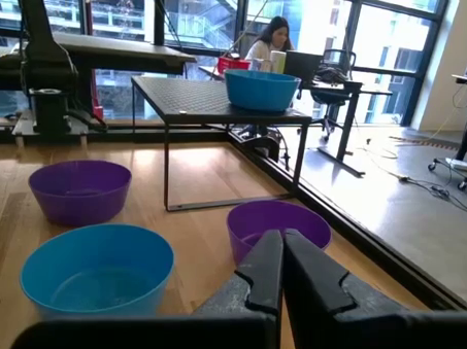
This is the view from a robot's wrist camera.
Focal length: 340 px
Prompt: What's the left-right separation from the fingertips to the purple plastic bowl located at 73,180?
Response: 26.2 cm left.

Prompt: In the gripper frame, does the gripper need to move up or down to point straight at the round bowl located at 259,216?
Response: Down.

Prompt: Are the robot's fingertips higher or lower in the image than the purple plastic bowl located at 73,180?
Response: Lower.

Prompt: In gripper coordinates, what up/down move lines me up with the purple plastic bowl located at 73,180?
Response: 10.0 cm down.

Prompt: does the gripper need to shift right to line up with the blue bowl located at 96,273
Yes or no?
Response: No.

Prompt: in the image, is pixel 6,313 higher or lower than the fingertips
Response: Lower.

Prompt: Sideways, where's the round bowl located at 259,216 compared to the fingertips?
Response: 0.2 cm left.

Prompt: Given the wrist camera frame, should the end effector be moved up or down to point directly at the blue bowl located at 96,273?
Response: Down.

